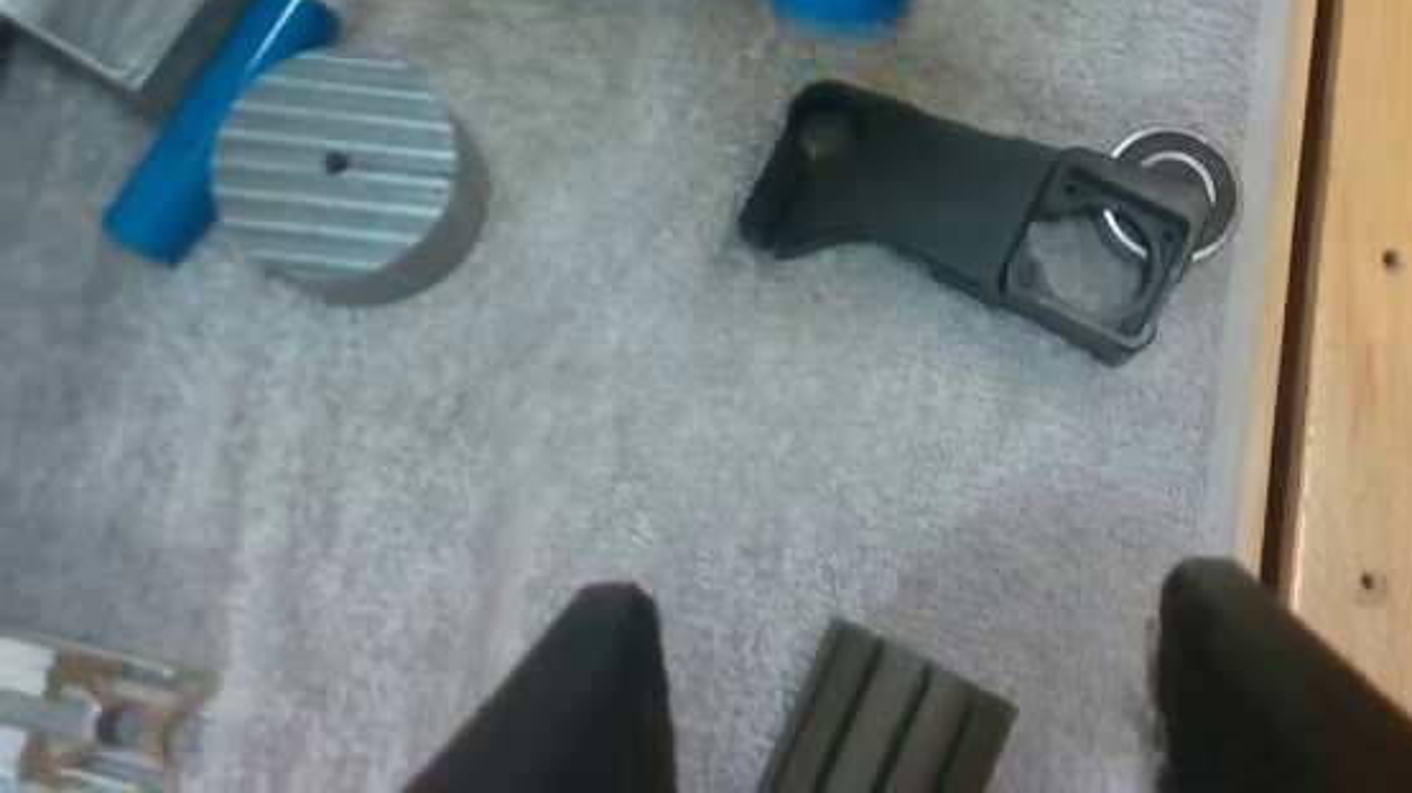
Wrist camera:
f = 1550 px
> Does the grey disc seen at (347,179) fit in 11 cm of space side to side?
yes
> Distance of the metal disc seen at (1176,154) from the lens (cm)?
about 34.4 cm
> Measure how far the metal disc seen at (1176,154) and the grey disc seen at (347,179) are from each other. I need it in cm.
about 17.7 cm
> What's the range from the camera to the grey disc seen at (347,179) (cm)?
about 31.7 cm
